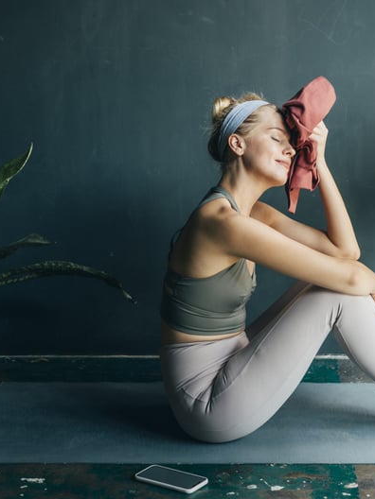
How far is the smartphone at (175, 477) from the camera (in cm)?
232.0
